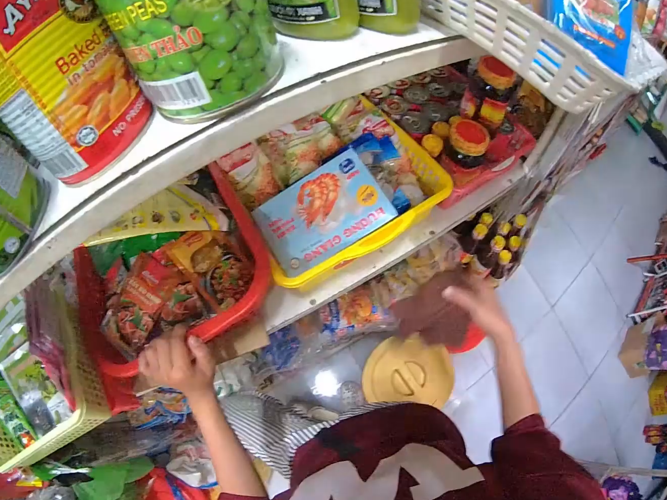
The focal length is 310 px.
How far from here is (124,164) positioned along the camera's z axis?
0.398 ft

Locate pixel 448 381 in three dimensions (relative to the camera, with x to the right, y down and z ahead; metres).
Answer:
(0.415, 0.455, 0.984)

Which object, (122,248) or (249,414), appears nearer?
(122,248)

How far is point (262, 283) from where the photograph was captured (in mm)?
392

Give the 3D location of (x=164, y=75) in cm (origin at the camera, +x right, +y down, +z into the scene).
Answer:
(-7.0, -7.6, 10.4)

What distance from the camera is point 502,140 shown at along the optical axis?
51.4 cm

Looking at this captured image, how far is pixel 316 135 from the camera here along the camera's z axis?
48.7 centimetres

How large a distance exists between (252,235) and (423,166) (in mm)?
289

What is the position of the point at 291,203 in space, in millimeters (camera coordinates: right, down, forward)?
(-56, -64, 422)

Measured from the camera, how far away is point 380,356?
0.980 m

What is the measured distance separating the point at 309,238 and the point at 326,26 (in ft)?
0.955

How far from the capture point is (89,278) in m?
0.397

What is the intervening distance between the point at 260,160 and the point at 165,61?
368 millimetres

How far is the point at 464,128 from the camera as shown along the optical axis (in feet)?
1.467

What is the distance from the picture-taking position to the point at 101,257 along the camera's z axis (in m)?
0.415

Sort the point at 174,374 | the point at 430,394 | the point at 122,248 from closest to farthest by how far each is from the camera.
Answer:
the point at 174,374 → the point at 122,248 → the point at 430,394

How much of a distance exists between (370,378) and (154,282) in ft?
2.573

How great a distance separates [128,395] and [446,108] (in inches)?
29.10

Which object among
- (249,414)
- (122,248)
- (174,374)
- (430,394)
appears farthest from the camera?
(430,394)

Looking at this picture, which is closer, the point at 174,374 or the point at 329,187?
the point at 174,374

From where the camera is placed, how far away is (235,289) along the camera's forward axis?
42.9cm

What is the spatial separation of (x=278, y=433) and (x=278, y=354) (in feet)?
0.656
